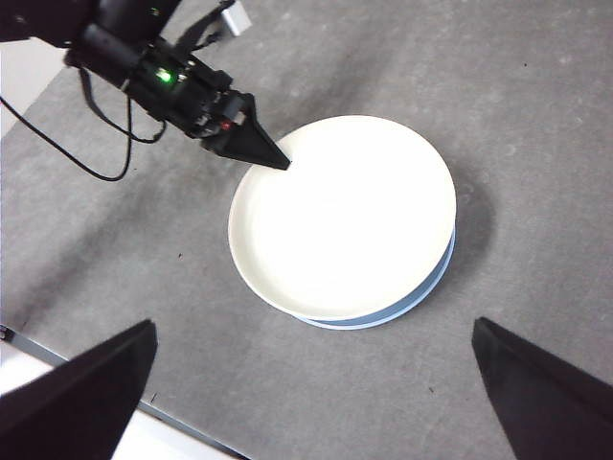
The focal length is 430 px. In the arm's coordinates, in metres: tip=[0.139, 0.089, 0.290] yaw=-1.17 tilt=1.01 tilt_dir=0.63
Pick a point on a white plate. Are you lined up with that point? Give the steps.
White plate: at (340, 214)
Where the gripper would land, going straight down: (431, 455)
Gap right in the picture ≈ -0.049 m
Gap up in the picture ≈ 0.199 m
Picture right, in the arm's axes = (cos(yaw), sin(yaw)) = (cos(-1.17), sin(-1.17)) = (0.390, -0.921)
Picture up, in the arm's axes = (-sin(yaw), cos(yaw)) = (0.921, 0.390)
Move = gap right × picture right + gap up × picture up = -0.049 × (0.390, -0.921) + 0.199 × (0.921, 0.390) = (0.164, 0.123) m
Goal = tip + move = (0.139, 0.089) + (0.164, 0.123) = (0.303, 0.212) m
Distance to move = √(0.164² + 0.123²) = 0.205 m
Lined up (within 0.02 m)? 0.205 ≥ 0.02, so no
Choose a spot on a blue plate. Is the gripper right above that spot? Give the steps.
Blue plate: at (422, 291)
Where the gripper would land, going straight down: (431, 455)
Gap right in the picture ≈ 0.015 m (measured in the arm's xy plane; from this camera angle, the point appears left of the landing spot)
Gap up in the picture ≈ 0.117 m
Picture right, in the arm's axes = (cos(yaw), sin(yaw)) = (cos(-1.17), sin(-1.17)) = (0.390, -0.921)
Picture up, in the arm's axes = (-sin(yaw), cos(yaw)) = (0.921, 0.390)
Move = gap right × picture right + gap up × picture up = 0.015 × (0.390, -0.921) + 0.117 × (0.921, 0.390) = (0.114, 0.032) m
Goal = tip + move = (0.139, 0.089) + (0.114, 0.032) = (0.253, 0.121) m
Distance to move = √(0.114² + 0.032²) = 0.118 m
Lined up (within 0.02 m)? 0.118 ≥ 0.02, so no
